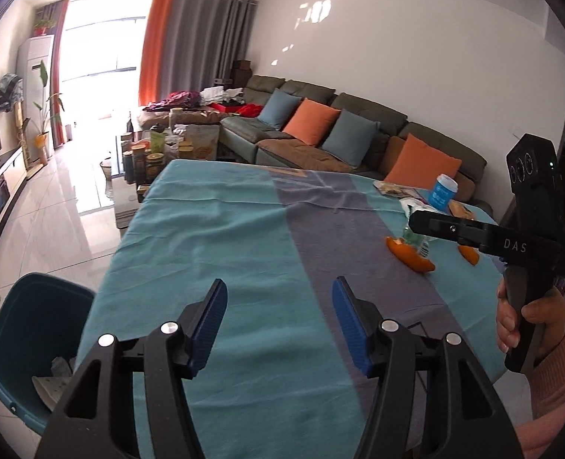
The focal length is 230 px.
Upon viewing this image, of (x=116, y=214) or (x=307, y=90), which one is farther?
(x=307, y=90)

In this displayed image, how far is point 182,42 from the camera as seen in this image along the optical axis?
2.303 meters

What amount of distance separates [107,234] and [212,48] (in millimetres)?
3230

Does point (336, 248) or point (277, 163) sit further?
point (277, 163)

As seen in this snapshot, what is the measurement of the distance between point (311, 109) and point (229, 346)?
6.587 feet

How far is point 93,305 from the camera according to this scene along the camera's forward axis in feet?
0.444

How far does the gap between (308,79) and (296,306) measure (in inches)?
107.63

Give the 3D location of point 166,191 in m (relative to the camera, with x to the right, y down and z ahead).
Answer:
(-0.157, -0.051, 0.282)

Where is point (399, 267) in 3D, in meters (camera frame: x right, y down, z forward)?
(0.148, 0.049, 0.262)

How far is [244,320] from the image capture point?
16.8 cm

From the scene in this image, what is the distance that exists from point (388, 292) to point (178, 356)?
22.1cm

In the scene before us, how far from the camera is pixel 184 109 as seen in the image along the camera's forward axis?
84.96 inches

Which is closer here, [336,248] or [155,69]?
[336,248]

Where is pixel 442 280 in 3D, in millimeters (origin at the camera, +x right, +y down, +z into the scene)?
(223, 72, 257)

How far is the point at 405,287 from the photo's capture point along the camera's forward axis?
23.5 cm

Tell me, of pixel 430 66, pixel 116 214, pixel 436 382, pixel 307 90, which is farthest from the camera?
pixel 307 90

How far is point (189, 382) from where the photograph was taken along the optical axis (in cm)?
11.7

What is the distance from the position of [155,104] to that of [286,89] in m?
1.549

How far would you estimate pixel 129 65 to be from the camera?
2306mm

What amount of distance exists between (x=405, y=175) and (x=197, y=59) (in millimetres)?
3355

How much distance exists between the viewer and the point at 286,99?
200.5 centimetres

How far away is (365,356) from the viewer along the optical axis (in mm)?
67

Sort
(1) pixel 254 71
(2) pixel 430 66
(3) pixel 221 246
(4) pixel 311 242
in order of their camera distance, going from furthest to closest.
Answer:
1. (1) pixel 254 71
2. (2) pixel 430 66
3. (4) pixel 311 242
4. (3) pixel 221 246
